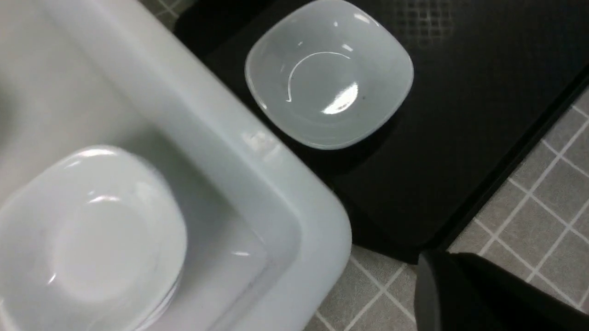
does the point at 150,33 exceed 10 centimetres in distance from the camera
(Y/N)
Y
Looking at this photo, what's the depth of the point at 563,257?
32.8 centimetres from the camera.
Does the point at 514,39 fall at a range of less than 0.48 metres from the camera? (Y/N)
Y
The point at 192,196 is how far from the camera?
Somewhere near 33.6 centimetres.
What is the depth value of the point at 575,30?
Its depth is about 38.3 centimetres.
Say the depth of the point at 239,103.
21.4 centimetres or so.
